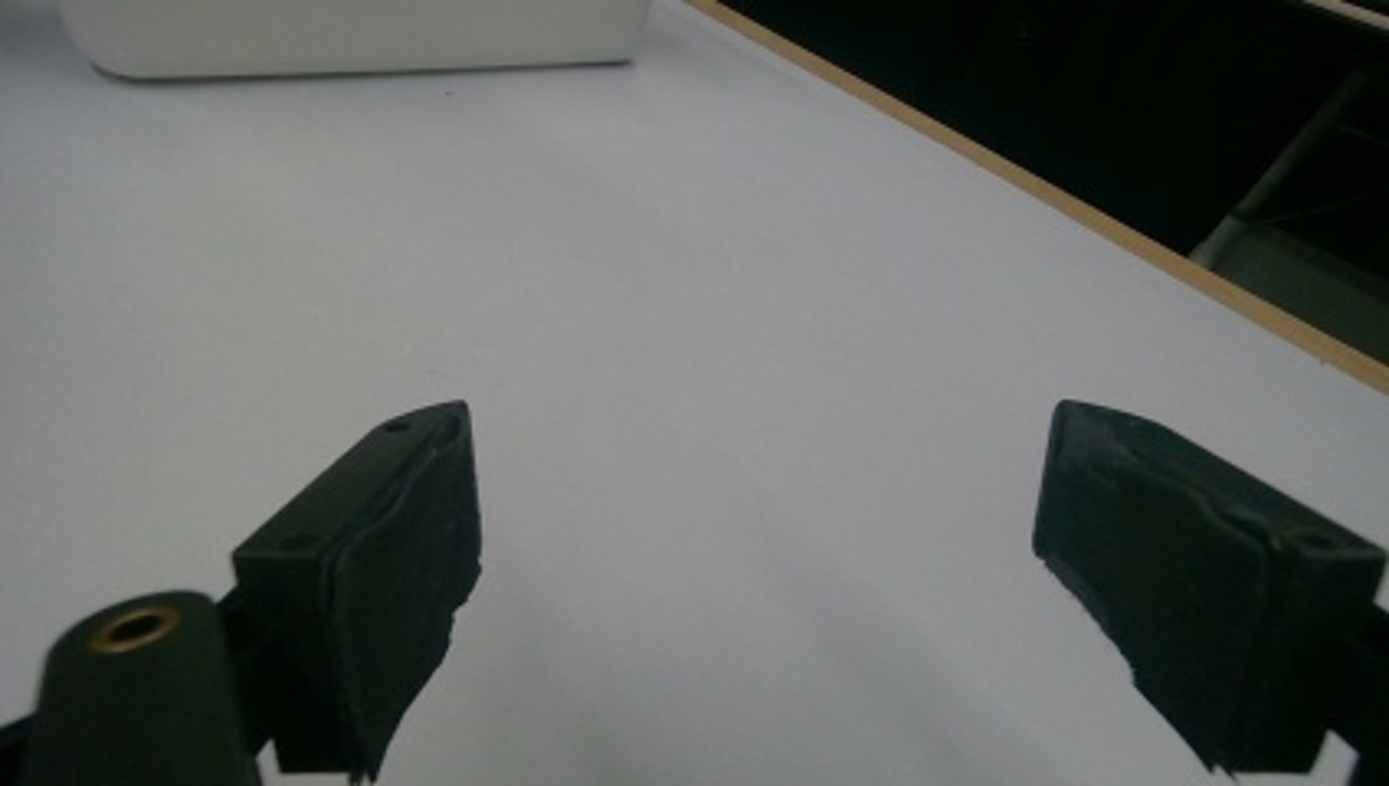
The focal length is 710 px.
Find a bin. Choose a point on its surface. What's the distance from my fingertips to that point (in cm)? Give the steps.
Where the fingertips would meet: at (749, 434), depth: about 11.2 cm
Bin: at (358, 40), depth: about 31.6 cm
Ahead = object depth - fingertip depth = 31.6 - 11.2 = 20.4 cm
Right of the fingertips: about -15.8 cm
Down from the fingertips: about -16.4 cm
Total distance = sqrt(ahead^2 + right^2 + down^2) = sqrt(20.4^2 + (-15.8)^2 + (-16.4)^2) = 30.6 cm
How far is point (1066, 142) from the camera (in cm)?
170.2
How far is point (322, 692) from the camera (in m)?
0.06
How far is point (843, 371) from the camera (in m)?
0.25
